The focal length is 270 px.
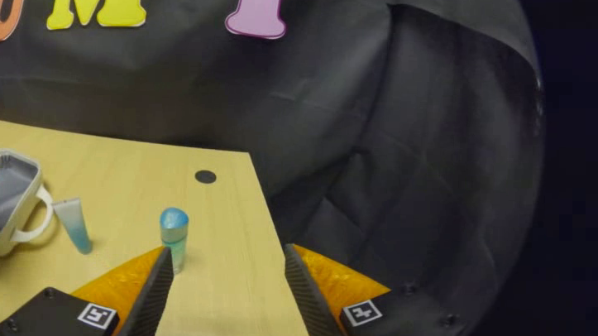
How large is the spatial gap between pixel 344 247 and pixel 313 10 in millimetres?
967

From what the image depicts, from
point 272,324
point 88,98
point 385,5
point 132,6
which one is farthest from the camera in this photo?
point 385,5

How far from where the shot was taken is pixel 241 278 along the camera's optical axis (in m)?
0.407

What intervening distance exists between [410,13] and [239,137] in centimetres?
73.0

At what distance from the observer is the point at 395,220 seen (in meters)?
0.841

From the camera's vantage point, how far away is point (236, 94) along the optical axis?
2.138 ft

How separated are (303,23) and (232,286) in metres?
0.707

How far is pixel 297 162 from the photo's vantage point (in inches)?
34.43

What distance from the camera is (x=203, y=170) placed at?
63.1 centimetres

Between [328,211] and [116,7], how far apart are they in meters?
1.091

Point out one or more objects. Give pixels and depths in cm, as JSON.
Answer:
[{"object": "tube", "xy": [74, 225], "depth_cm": 26.2}, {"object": "bottle", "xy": [174, 236], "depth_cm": 30.2}, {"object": "worktop", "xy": [228, 295], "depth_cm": 36.9}]

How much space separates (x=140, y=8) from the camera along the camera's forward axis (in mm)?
411

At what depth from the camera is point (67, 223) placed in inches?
9.80

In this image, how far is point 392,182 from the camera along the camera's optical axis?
2.759 feet

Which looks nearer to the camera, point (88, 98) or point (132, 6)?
point (132, 6)

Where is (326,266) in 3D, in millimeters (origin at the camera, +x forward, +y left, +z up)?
(132, -18, -60)

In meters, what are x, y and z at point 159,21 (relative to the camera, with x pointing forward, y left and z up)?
(0.449, 0.314, 0.392)

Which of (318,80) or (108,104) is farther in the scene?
(318,80)
